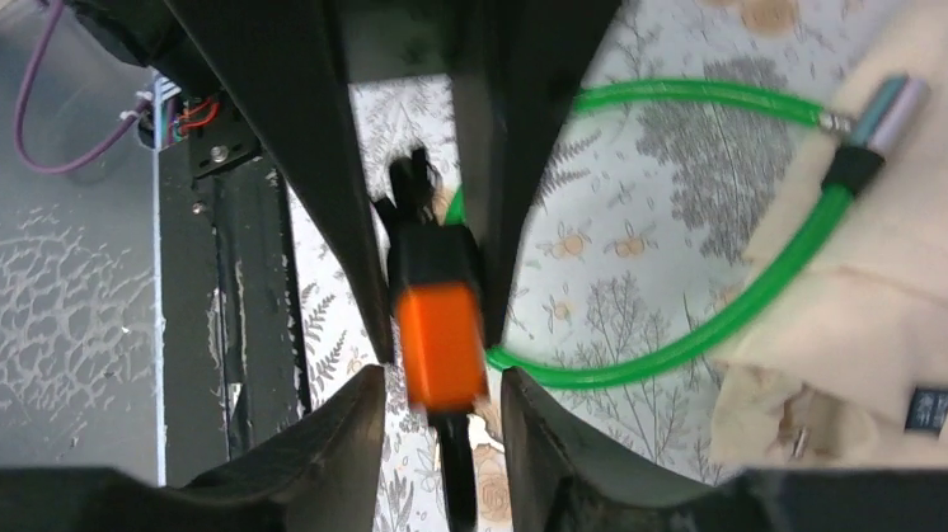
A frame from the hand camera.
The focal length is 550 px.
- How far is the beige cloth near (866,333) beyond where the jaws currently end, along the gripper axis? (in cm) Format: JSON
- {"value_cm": 6}
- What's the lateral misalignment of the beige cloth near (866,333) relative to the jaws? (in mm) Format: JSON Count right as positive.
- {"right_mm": 181}
